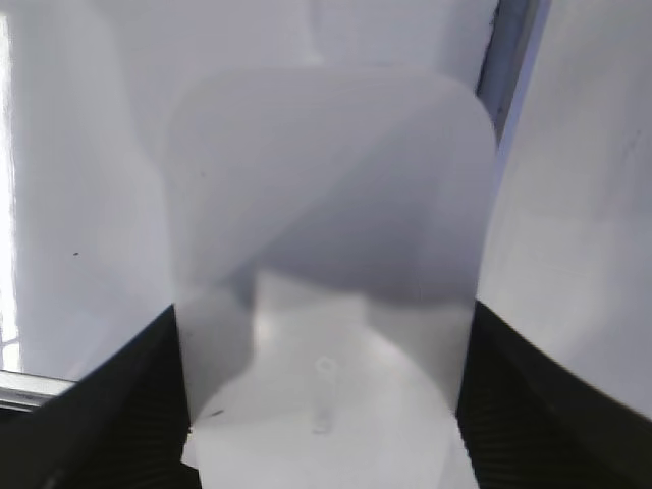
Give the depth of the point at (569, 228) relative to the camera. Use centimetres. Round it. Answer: 23 centimetres
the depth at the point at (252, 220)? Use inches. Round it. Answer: 4 inches
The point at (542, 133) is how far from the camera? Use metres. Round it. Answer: 0.21 metres
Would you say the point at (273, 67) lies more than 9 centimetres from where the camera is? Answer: yes
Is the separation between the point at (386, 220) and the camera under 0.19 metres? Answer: yes
